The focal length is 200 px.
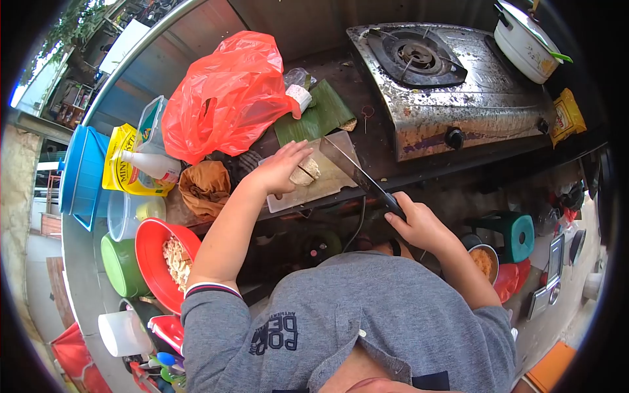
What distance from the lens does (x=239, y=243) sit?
32.7 cm

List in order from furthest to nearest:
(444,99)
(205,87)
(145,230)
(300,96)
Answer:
(145,230) → (300,96) → (444,99) → (205,87)

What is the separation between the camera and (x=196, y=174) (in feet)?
1.550

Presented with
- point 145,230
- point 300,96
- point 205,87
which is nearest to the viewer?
point 205,87

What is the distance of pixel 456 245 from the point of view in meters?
0.252

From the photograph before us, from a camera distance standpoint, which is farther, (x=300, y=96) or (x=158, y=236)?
(x=158, y=236)

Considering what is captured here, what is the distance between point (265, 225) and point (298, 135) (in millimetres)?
978

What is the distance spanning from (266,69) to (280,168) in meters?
0.185

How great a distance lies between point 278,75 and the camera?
0.959ft

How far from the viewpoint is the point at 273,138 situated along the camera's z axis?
526 mm

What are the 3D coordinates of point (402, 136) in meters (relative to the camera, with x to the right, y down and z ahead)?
(0.180, -0.120, 0.337)

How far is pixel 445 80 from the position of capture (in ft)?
0.964

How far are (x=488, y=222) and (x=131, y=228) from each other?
203.9 cm

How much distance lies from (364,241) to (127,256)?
124.5 centimetres

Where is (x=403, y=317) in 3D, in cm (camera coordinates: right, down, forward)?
(10.8, 13.1, 18.0)

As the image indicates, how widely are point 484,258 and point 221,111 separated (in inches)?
41.33

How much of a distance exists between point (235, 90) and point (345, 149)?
28.6 centimetres

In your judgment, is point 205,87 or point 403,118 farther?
point 403,118

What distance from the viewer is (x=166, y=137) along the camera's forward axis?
27.4 cm

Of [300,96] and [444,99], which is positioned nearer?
[444,99]

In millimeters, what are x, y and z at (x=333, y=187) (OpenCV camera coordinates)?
(60, -31, 458)

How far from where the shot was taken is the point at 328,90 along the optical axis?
47.0 centimetres

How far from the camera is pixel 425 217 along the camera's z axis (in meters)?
0.276
